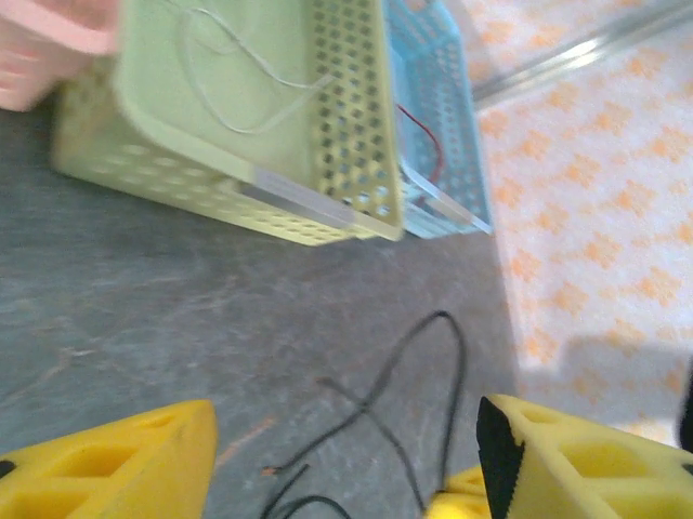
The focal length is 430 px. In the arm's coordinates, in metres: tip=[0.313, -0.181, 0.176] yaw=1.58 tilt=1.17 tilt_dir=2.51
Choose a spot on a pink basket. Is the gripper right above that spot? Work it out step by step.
Pink basket: at (51, 38)
Going straight down, the gripper lands at: (46, 425)
Gap right in the picture ~ -0.056 m
Gap up in the picture ~ 0.118 m
Picture right, in the arm's axes = (cos(yaw), sin(yaw)) = (cos(1.58), sin(1.58)) = (-0.009, 1.000)
Picture up, in the arm's axes = (-sin(yaw), cos(yaw)) = (-1.000, -0.009)
Move = gap right * picture right + gap up * picture up = -0.056 * (-0.009, 1.000) + 0.118 * (-1.000, -0.009) = (-0.117, -0.057) m
Target = tip + move = (0.313, -0.181) + (-0.117, -0.057) = (0.196, -0.238) m
Distance to move = sqrt((-0.117)**2 + (-0.057)**2) = 0.130 m
Lined up (within 0.02 m)? 0.130 >= 0.02, so no
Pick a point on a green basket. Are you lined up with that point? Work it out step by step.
Green basket: at (138, 108)
Going straight down, the gripper lands at: (46, 425)
Gap right in the picture ~ -0.027 m, after correcting for the viewing angle (in raw pixels, the point is right of the landing spot)
Gap up in the picture ~ 0.106 m
Picture right, in the arm's axes = (cos(yaw), sin(yaw)) = (cos(1.58), sin(1.58)) = (-0.009, 1.000)
Picture up, in the arm's axes = (-sin(yaw), cos(yaw)) = (-1.000, -0.009)
Move = gap right * picture right + gap up * picture up = -0.027 * (-0.009, 1.000) + 0.106 * (-1.000, -0.009) = (-0.106, -0.028) m
Target = tip + move = (0.313, -0.181) + (-0.106, -0.028) = (0.207, -0.209) m
Distance to move = sqrt((-0.106)**2 + (-0.028)**2) = 0.110 m
Lined up (within 0.02 m)? 0.110 >= 0.02, so no
